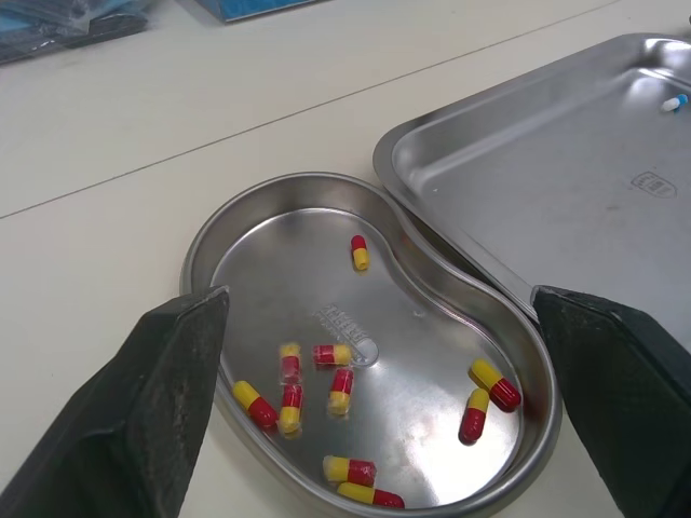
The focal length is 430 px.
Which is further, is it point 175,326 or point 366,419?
point 366,419

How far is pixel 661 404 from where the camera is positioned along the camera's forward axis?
2.42 inches

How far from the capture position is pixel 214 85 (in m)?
0.345

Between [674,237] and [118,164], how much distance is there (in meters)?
0.333

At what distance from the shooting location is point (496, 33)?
402mm

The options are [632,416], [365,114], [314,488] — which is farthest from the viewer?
[365,114]

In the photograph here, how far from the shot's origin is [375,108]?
317 millimetres

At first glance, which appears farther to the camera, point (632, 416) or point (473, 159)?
point (473, 159)

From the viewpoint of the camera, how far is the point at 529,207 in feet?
0.803

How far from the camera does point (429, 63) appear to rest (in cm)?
36.5

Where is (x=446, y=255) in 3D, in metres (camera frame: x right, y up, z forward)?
(0.047, 0.003, 0.201)

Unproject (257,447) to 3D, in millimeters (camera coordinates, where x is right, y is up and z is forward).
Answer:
(-30, -63, 144)

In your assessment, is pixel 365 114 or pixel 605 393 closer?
pixel 605 393

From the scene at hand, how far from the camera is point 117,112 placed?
321mm

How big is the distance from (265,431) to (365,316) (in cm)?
6.6

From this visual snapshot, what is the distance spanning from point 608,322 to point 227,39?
42.8 centimetres

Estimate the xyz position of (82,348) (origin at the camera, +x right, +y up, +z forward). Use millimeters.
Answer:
(-116, -38, 187)

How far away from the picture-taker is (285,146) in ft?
0.942

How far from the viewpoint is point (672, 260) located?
21.7 cm

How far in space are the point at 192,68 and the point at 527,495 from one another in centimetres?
38.3

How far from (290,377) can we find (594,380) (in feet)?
0.408

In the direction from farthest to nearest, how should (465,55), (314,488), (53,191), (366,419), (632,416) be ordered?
(465,55) → (53,191) → (366,419) → (314,488) → (632,416)

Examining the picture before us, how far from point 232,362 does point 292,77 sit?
25.8 cm
